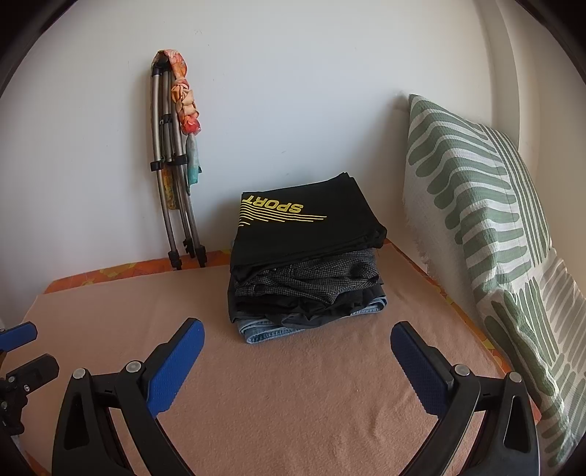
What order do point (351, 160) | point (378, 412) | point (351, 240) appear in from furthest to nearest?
point (351, 160)
point (351, 240)
point (378, 412)

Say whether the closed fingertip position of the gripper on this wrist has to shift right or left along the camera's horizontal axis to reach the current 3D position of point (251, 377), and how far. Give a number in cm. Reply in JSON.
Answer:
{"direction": "left", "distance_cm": 6.0}

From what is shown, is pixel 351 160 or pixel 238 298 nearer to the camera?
pixel 238 298

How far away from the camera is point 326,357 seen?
0.967 ft

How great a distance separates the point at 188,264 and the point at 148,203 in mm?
189

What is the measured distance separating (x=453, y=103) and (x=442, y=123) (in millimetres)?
260

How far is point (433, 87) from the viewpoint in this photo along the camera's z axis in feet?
1.476

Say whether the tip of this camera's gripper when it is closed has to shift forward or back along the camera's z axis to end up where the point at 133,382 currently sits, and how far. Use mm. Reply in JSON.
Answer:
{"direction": "back", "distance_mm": 76}

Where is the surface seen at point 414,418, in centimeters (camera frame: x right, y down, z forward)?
(15.0, 21.0, 19.6)

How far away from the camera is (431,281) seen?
43.6cm

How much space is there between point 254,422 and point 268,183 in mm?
483

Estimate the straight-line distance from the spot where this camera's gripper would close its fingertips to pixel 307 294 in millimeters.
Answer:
181

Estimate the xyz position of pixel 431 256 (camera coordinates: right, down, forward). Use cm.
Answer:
(31.6, 1.1, 45.7)

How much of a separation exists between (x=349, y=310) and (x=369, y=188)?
1.288ft

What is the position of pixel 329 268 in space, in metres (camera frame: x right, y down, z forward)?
(0.049, 0.024, 0.321)

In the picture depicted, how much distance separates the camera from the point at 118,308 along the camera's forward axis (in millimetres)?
362

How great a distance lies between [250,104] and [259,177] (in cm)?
17.8

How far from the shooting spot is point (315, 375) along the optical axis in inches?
10.63

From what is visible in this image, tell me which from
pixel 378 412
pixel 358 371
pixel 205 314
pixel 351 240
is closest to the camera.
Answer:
pixel 378 412

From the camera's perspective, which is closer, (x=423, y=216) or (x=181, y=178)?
(x=181, y=178)

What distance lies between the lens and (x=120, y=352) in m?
0.272

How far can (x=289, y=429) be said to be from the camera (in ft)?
0.663

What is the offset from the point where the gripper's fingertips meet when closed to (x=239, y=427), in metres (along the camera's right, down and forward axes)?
(-0.067, 0.171, 0.072)

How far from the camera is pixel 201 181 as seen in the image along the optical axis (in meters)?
0.481

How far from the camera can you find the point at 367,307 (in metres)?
0.346

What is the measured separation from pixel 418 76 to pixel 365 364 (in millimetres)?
728

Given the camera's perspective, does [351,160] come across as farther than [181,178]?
Yes
